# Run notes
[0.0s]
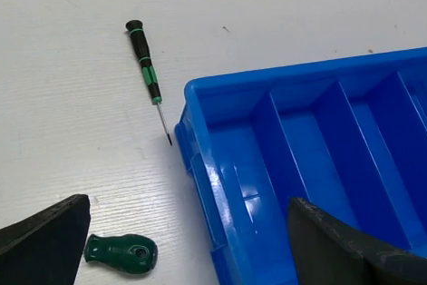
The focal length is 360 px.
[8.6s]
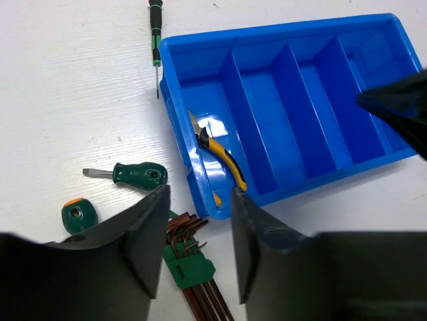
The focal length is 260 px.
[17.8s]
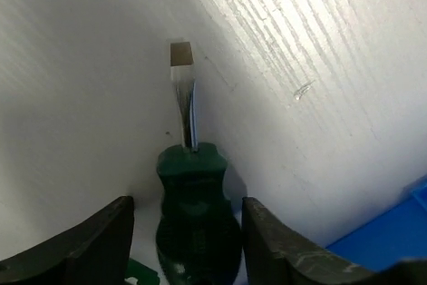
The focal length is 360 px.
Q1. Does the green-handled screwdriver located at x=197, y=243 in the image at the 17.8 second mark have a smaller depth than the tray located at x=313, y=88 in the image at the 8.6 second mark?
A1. yep

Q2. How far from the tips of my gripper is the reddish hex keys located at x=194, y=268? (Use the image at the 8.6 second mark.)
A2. 179 millimeters

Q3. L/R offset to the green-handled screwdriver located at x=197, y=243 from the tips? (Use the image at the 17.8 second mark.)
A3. 5 millimeters to the right

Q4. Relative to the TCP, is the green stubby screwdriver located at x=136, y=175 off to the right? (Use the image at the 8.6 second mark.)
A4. nope

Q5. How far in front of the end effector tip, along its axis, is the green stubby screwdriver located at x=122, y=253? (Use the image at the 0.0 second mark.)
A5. 49 millimeters

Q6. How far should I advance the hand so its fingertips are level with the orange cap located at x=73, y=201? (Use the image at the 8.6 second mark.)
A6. 59 millimeters

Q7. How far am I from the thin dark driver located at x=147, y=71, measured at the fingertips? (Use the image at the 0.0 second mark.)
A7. 264 millimeters

